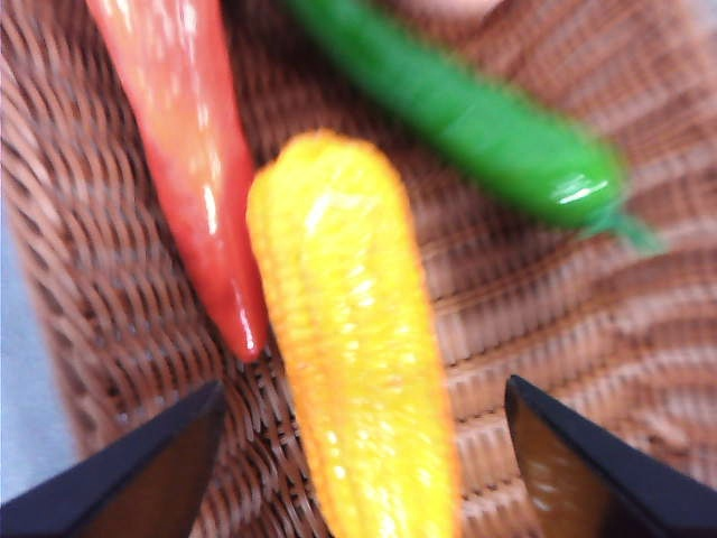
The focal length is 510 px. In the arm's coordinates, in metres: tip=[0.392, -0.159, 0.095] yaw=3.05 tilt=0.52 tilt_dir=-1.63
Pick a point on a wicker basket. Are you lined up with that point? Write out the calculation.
Wicker basket: at (538, 335)
Where the gripper would land: (371, 388)
Error right in the picture ~ 0.061 m
Error up in the picture ~ 0.016 m
Picture right, in the arm's axes = (cos(yaw), sin(yaw)) = (cos(3.05), sin(3.05)) = (-0.996, 0.091)
Picture up, in the arm's axes = (-sin(yaw), cos(yaw)) = (-0.091, -0.996)
Move = error right * picture right + error up * picture up = 0.061 * (-0.996, 0.091) + 0.016 * (-0.091, -0.996) = (-0.062, -0.010) m
Target = tip + move = (0.392, -0.159) + (-0.062, -0.010) = (0.330, -0.169) m
Distance to move = sqrt((-0.062)**2 + (-0.010)**2) = 0.063 m
Lined up (within 0.02 m)? 0.063 >= 0.02, so no
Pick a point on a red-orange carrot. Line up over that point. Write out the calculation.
Red-orange carrot: at (189, 146)
Where the gripper would land: (371, 388)
Error right in the picture ~ -0.055 m
Error up in the picture ~ 0.073 m
Picture right, in the arm's axes = (cos(yaw), sin(yaw)) = (cos(3.05), sin(3.05)) = (-0.996, 0.091)
Picture up, in the arm's axes = (-sin(yaw), cos(yaw)) = (-0.091, -0.996)
Move = error right * picture right + error up * picture up = -0.055 * (-0.996, 0.091) + 0.073 * (-0.091, -0.996) = (0.048, -0.078) m
Target = tip + move = (0.392, -0.159) + (0.048, -0.078) = (0.440, -0.237) m
Distance to move = sqrt(0.048**2 + (-0.078)**2) = 0.092 m
Lined up before the move (within 0.02 m)? 0.092 >= 0.02, so no
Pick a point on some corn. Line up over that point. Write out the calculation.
Corn: at (353, 348)
Where the gripper would land: (371, 388)
Error right in the picture ~ -0.005 m
Error up in the picture ~ 0.012 m
Picture right, in the arm's axes = (cos(yaw), sin(yaw)) = (cos(3.05), sin(3.05)) = (-0.996, 0.091)
Picture up, in the arm's axes = (-sin(yaw), cos(yaw)) = (-0.091, -0.996)
Move = error right * picture right + error up * picture up = -0.005 * (-0.996, 0.091) + 0.012 * (-0.091, -0.996) = (0.004, -0.012) m
Target = tip + move = (0.392, -0.159) + (0.004, -0.012) = (0.396, -0.171) m
Distance to move = sqrt(0.004**2 + (-0.012)**2) = 0.013 m
Lined up before the move (within 0.02 m)? 0.013 < 0.02, so yes
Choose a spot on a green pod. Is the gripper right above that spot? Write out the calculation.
Green pod: at (483, 123)
Where the gripper would land: (371, 388)
Error right in the picture ~ 0.037 m
Error up in the picture ~ 0.084 m
Picture right, in the arm's axes = (cos(yaw), sin(yaw)) = (cos(3.05), sin(3.05)) = (-0.996, 0.091)
Picture up, in the arm's axes = (-sin(yaw), cos(yaw)) = (-0.091, -0.996)
Move = error right * picture right + error up * picture up = 0.037 * (-0.996, 0.091) + 0.084 * (-0.091, -0.996) = (-0.044, -0.080) m
Target = tip + move = (0.392, -0.159) + (-0.044, -0.080) = (0.348, -0.239) m
Distance to move = sqrt((-0.044)**2 + (-0.080)**2) = 0.091 m
Lined up (within 0.02 m)? 0.091 >= 0.02, so no
